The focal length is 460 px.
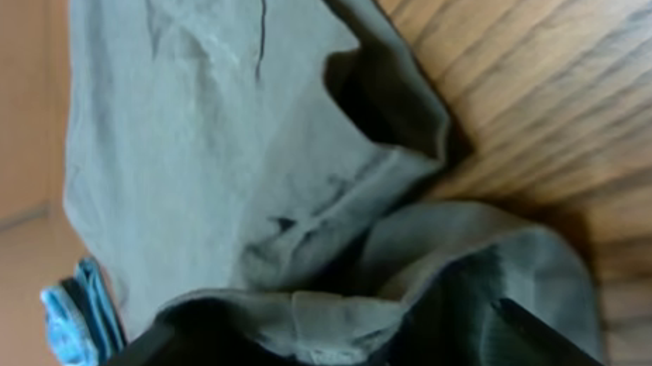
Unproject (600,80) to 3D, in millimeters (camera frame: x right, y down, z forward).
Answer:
(55, -20, 86)

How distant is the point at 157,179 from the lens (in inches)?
11.73

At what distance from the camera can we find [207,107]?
218 mm

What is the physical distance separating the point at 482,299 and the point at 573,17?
0.218ft

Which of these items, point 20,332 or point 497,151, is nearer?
point 497,151

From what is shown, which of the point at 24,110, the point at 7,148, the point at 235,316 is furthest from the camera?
the point at 7,148

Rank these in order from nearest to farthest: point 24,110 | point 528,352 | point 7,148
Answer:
point 528,352
point 24,110
point 7,148

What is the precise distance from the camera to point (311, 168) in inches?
5.04

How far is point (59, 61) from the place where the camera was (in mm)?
504

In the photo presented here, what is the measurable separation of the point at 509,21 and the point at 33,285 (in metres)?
1.139

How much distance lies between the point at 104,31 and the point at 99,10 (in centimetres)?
1.3

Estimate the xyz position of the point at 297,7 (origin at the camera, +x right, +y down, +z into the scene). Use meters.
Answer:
(-0.009, -0.058, 0.147)

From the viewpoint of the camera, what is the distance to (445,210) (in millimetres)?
115

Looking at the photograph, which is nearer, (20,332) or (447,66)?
(447,66)

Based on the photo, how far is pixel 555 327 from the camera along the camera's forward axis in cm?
10.0

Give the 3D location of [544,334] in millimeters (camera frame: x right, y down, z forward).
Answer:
(36, 25, 74)

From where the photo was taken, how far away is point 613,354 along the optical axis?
0.101 metres

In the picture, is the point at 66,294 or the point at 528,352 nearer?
the point at 528,352

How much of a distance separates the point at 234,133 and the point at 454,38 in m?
0.122

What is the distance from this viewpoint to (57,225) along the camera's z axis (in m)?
1.049

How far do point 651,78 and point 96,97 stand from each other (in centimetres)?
35.1

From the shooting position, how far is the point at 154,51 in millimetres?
245
